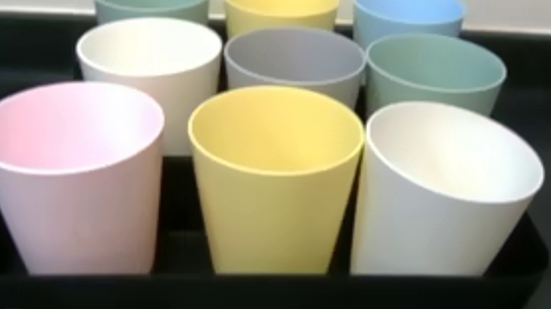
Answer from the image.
To centre the pink cup at pixel <64, 141>, which direction would be productive to pan, right or left?
Options: left | right
left

Would lifting the black tray at pixel <183, 302> straight up in the picture leave it on the right side of the image?
Options: yes | no
no

If you're looking at the pink cup at pixel <64, 141> in the image and want to look at the yellow cup at pixel <276, 135> next, which way do you shift your gaze, left or right?
Options: left | right
right

To widen the gap between the yellow cup at pixel <276, 135> and the slightly white cup at pixel <452, 171> by moving only the yellow cup at pixel <276, 135>, should it be shoved right or left in the image?
Options: left | right
left

